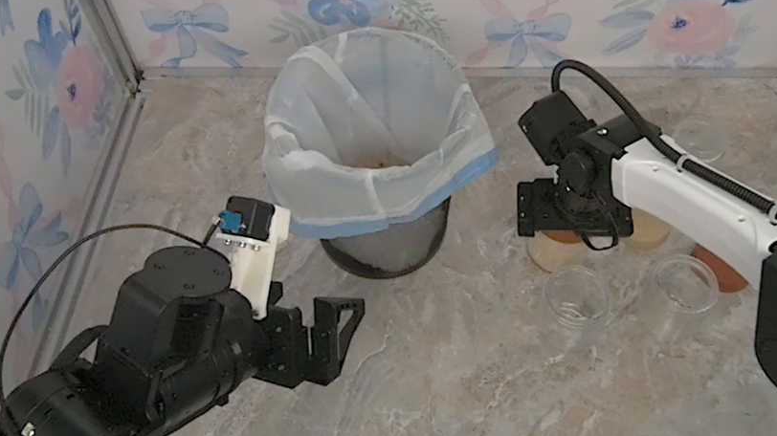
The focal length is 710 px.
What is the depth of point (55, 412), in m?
0.428
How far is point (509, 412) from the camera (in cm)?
87.7
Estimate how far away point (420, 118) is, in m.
0.911
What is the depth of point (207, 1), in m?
1.158
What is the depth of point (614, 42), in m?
1.236
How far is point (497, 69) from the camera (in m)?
1.257
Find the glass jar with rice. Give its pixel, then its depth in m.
(572, 294), 0.970 m
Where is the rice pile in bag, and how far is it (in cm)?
(380, 158), 105.3 cm
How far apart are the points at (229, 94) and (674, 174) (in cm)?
81.1
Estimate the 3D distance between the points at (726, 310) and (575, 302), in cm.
20.5
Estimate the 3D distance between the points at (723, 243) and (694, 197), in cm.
4.4
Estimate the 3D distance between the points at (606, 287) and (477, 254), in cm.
18.3
